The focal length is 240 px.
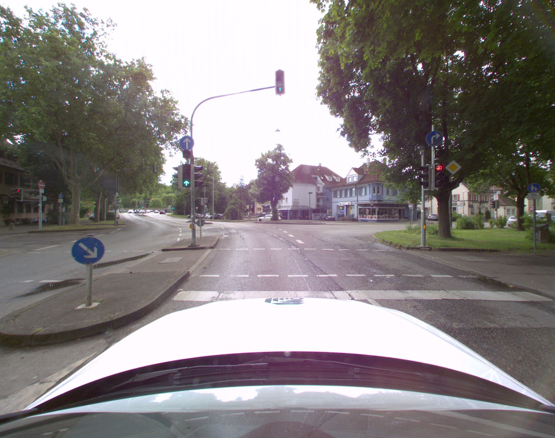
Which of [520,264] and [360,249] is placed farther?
[360,249]

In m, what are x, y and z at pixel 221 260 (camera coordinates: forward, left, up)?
(7.38, 1.72, -1.26)

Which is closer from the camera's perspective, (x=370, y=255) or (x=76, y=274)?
(x=76, y=274)

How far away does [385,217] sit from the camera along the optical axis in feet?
140

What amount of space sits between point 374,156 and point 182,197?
219ft

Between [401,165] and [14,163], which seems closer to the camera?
[401,165]

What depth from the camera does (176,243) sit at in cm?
1225

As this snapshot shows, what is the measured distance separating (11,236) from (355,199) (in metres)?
45.6

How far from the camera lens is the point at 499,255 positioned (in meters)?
8.47

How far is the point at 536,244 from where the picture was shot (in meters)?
10.9

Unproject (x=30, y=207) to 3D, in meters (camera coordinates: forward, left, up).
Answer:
(31.11, 32.07, 1.49)

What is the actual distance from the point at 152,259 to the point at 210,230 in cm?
1275

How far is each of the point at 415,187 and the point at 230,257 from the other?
11109 mm

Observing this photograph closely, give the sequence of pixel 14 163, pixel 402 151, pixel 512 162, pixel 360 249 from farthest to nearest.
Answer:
pixel 14 163 → pixel 512 162 → pixel 402 151 → pixel 360 249

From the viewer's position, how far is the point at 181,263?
6.85 m

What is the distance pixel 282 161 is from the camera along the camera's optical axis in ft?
113

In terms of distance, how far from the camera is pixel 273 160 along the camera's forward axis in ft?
113

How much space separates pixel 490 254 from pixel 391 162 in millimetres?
9294

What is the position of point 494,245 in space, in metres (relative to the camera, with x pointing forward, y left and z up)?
(10.97, -10.12, -1.20)

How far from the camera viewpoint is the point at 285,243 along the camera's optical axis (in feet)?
36.3

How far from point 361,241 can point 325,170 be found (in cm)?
5444

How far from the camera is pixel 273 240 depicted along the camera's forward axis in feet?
40.8

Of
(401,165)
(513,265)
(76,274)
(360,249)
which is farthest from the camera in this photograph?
(401,165)
